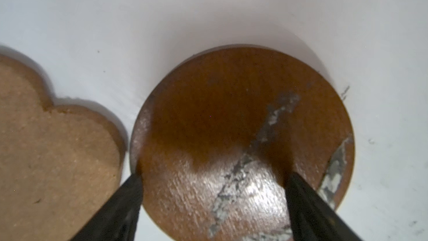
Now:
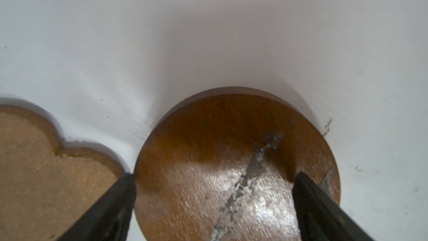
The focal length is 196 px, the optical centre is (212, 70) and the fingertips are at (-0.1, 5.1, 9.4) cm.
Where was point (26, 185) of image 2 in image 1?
[9, 143]
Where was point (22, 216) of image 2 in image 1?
[4, 177]
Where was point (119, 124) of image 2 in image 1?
[116, 82]
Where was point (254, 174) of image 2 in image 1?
[265, 140]
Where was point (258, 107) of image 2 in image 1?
[276, 63]
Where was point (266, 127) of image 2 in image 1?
[282, 87]
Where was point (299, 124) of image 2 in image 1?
[318, 86]
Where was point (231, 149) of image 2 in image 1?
[242, 110]
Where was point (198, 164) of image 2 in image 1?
[205, 127]
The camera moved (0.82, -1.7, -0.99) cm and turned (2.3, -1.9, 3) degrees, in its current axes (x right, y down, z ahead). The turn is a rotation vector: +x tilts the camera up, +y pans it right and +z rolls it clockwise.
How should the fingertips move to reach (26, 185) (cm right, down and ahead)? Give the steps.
In image 1: (9, 143)
Lens distortion: small, but non-square pixels can throw off triangulation
Estimated depth ~ 10.9 cm
Right of the camera ~ -10.4 cm
Down from the camera ~ 6.0 cm
Offset = (right, down, depth) - fingertips = (-10.4, 6.0, 10.9) - (-0.1, 5.1, 9.4) = (-10.3, 0.9, 1.5) cm
Between the fingers? no
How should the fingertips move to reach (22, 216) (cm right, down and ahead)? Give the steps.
In image 1: (4, 177)
Lens distortion: small, but non-square pixels can throw off triangulation
Estimated depth ~ 11.2 cm
Right of the camera ~ -10.9 cm
Down from the camera ~ 7.9 cm
Offset = (right, down, depth) - fingertips = (-10.9, 7.9, 11.2) - (-0.1, 5.1, 9.4) = (-10.8, 2.8, 1.8) cm
Between the fingers? no
